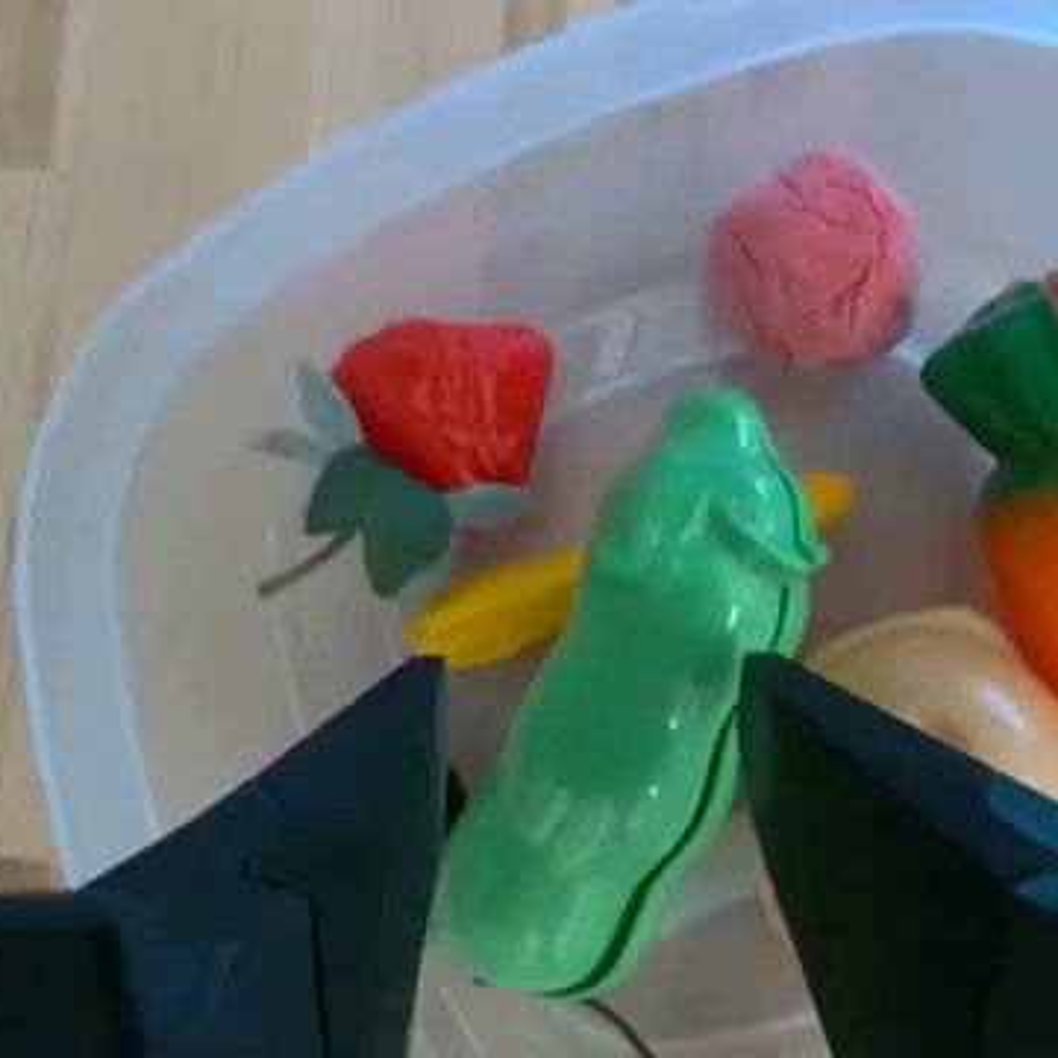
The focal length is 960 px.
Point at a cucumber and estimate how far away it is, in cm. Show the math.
Position in the image: (650, 683)
Endpoints: (515, 989), (769, 430)
Size in the image = √((769 − 515)² + (989 − 430)²) = 614 px
Actual size ≈ 7.8 cm
Depth = focal length × actual size ÷ size in the image = 960 × 7.8 ÷ 614 = 12.2 cm
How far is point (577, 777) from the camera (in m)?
0.117
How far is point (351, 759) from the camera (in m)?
0.077
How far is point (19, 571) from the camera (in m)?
0.173
